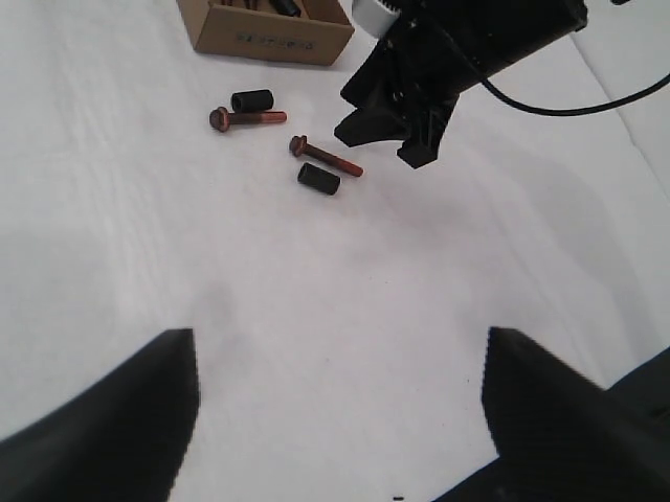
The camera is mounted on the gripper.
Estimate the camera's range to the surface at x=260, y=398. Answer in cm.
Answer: 33.6 cm.
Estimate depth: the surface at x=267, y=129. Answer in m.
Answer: 0.452 m.
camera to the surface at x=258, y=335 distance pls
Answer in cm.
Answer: 35.7 cm.
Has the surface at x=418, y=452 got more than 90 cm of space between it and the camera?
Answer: No.
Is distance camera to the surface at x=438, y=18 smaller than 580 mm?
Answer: Yes.
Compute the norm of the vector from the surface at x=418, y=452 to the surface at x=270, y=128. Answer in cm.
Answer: 28.6 cm.
